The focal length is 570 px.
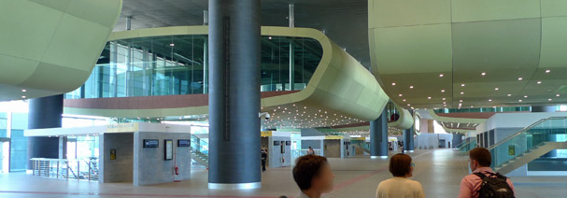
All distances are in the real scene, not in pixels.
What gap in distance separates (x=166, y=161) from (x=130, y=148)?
7.90 ft

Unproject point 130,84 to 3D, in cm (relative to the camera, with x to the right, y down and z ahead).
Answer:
(-998, -95, 3749)

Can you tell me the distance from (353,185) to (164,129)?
8.52 meters

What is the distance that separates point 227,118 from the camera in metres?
20.6

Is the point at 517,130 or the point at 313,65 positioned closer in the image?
the point at 517,130

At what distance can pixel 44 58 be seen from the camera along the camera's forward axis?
18.5 metres

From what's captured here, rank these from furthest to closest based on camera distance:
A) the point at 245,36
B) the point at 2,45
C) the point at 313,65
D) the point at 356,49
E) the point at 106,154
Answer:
1. the point at 356,49
2. the point at 313,65
3. the point at 106,154
4. the point at 245,36
5. the point at 2,45

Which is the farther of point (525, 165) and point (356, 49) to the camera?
point (356, 49)

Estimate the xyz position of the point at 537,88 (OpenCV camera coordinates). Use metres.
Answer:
(9.76, -0.41, 21.46)

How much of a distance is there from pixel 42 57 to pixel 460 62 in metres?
13.4

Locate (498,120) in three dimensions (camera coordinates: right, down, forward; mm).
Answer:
(10892, 1067, 28410)

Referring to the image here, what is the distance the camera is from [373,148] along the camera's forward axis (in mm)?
59451

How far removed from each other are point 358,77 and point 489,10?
79.4ft

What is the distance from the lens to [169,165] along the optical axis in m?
24.6

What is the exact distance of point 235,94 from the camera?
20539 millimetres

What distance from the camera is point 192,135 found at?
36.7 metres

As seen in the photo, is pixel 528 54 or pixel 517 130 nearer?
pixel 528 54

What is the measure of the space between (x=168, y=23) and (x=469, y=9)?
1110 inches

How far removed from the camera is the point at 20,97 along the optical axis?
72.1 feet

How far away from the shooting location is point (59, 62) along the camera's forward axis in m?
19.1

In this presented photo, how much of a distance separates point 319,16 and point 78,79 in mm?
21494

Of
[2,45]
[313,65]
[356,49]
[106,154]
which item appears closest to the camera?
[2,45]

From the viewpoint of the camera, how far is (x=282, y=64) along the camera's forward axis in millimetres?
34821
